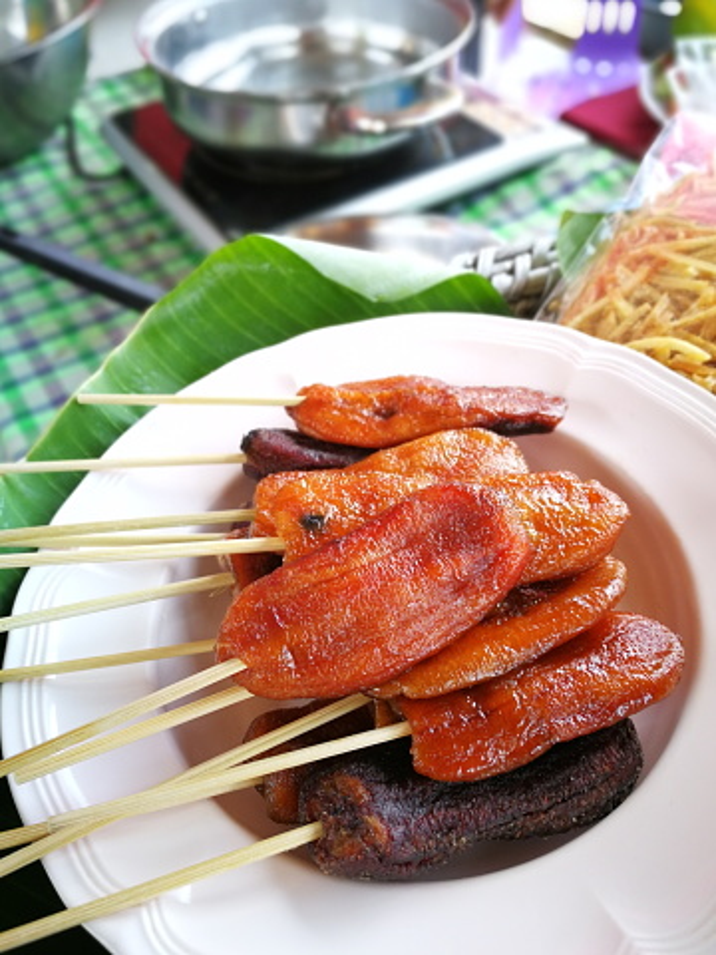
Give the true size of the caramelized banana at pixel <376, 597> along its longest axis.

106 millimetres end to end.

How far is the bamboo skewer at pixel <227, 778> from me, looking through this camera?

445 millimetres.

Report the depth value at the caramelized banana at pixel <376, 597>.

It's 449 millimetres away.

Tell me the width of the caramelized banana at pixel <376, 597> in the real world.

Something like 45 millimetres.

